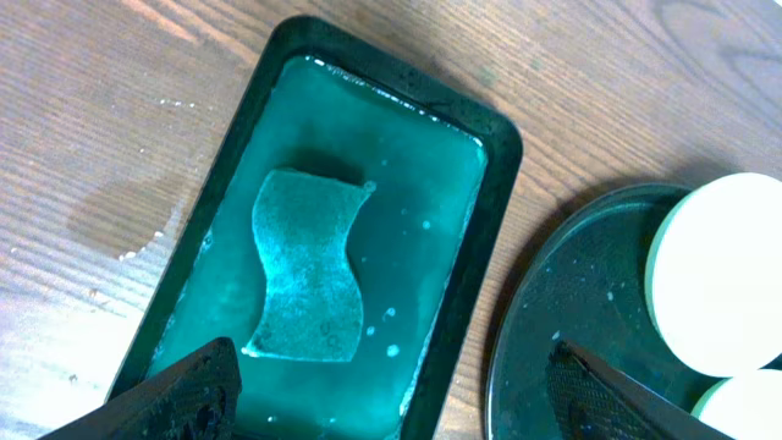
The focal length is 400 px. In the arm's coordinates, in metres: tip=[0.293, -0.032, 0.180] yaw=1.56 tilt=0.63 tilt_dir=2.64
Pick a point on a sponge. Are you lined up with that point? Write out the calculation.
Sponge: at (306, 281)
Going straight down, the gripper lands at: (308, 295)
Offset right in the picture ≈ -0.001 m
Offset up in the picture ≈ 0.008 m
Picture right, in the arm's axes = (cos(yaw), sin(yaw)) = (cos(1.56), sin(1.56)) = (0.011, 1.000)
Picture up, in the arm's axes = (-sin(yaw), cos(yaw)) = (-1.000, 0.011)
Move = offset right × picture right + offset up × picture up = -0.001 × (0.011, 1.000) + 0.008 × (-1.000, 0.011) = (-0.008, -0.001) m
Goal = tip + move = (0.293, -0.032) + (-0.008, -0.001) = (0.285, -0.033) m
Length of the move = √((-0.008)² + (-0.001)²) = 0.008 m
Lined up (within 0.02 m)? 0.008 < 0.02, so yes
